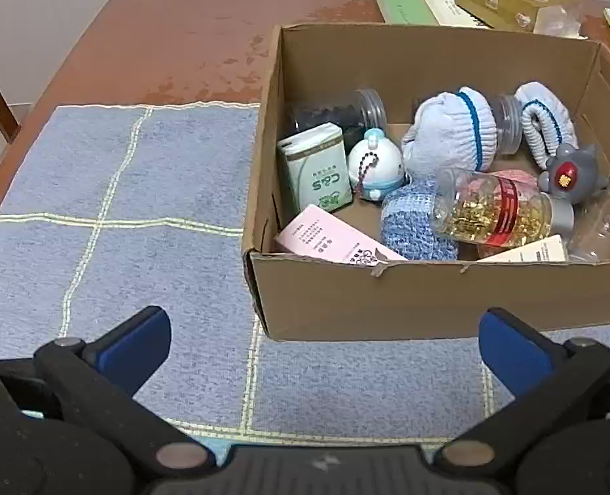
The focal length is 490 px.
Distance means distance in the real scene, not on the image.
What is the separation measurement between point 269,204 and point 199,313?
0.312 feet

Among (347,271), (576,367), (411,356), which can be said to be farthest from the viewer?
(411,356)

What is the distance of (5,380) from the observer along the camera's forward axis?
86 millimetres

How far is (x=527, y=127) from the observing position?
0.36 metres

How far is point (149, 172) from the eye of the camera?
0.41m

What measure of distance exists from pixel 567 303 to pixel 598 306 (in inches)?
1.22

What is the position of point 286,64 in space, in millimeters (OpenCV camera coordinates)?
(-16, -150, 381)

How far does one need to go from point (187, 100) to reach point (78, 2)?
42.33 inches

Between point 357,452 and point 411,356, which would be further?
point 411,356

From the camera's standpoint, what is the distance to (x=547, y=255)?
276mm

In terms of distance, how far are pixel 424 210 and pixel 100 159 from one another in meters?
0.29

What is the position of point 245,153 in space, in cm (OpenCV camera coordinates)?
(-5.3, -8.1, 41.8)

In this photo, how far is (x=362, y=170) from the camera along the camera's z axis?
35.2cm

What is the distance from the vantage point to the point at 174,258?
14.14 inches

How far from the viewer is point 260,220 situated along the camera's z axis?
0.853 feet

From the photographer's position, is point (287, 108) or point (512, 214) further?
point (287, 108)

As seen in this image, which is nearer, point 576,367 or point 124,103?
point 576,367

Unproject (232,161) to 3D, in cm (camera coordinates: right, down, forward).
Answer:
(-6.3, -7.4, 41.3)

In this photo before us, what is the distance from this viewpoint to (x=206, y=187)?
1.303 feet

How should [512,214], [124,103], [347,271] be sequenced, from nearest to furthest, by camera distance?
[347,271], [512,214], [124,103]

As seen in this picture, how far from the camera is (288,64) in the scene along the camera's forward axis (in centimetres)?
38.1

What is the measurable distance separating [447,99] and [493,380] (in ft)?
0.67

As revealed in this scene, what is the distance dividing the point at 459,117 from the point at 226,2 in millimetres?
413
